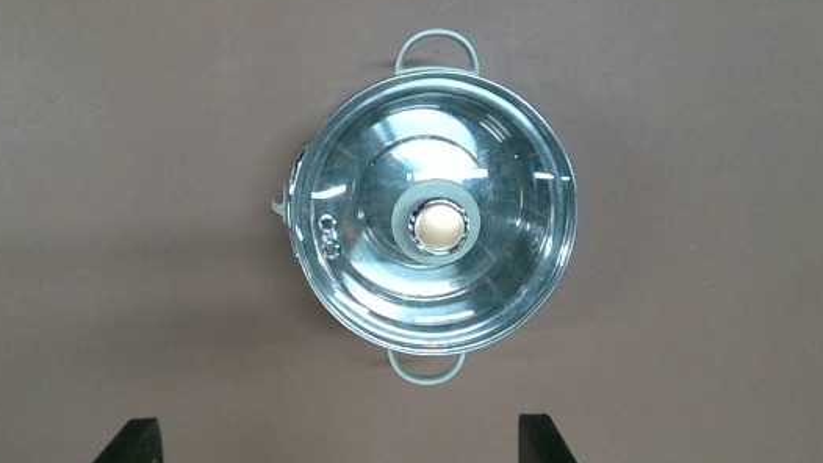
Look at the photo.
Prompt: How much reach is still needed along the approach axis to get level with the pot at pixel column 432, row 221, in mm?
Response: 302 millimetres in the pointing direction.

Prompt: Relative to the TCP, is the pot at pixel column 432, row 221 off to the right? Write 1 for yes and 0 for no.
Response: 1

